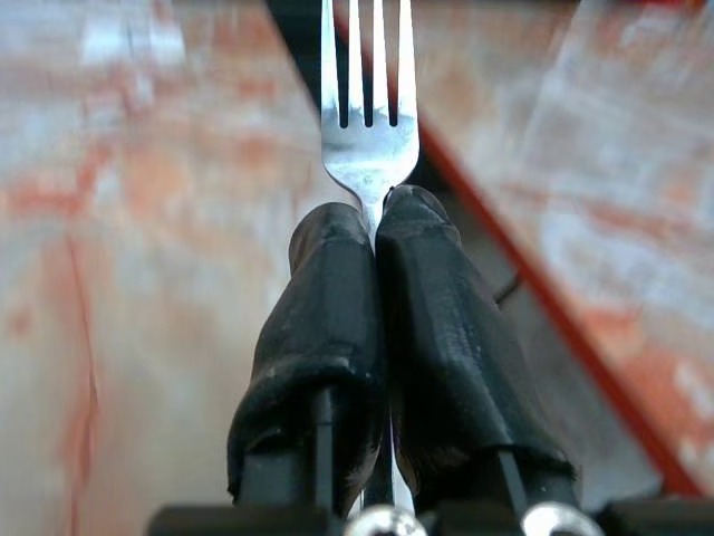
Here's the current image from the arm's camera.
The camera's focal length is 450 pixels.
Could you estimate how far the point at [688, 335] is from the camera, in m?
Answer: Close to 0.23 meters.
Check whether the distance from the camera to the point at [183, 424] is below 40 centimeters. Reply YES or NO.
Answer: YES.
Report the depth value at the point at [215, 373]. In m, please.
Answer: I'd estimate 0.20 meters.
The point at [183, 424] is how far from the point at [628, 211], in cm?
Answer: Close to 30 centimeters.
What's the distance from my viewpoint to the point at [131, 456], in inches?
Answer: Its depth is about 7 inches.
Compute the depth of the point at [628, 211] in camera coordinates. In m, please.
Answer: The camera is 0.31 meters from the point at [628, 211].
